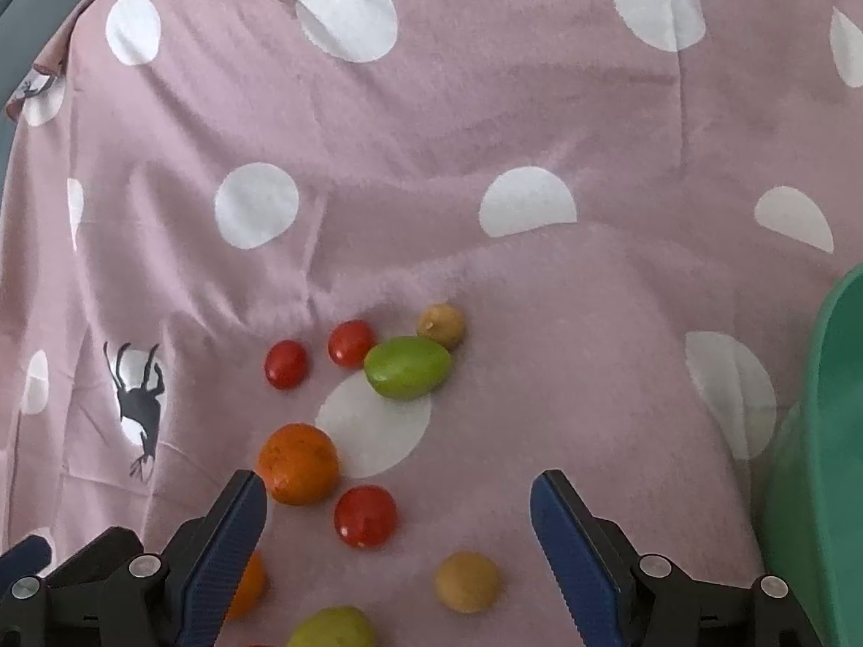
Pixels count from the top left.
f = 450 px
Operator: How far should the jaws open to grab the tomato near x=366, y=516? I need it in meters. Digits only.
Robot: 0.03
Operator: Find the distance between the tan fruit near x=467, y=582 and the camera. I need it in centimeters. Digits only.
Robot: 15
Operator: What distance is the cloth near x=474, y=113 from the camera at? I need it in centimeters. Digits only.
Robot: 26
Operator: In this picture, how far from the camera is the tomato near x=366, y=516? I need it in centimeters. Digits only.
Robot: 19
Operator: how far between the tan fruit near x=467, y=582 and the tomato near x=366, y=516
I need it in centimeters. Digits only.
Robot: 5
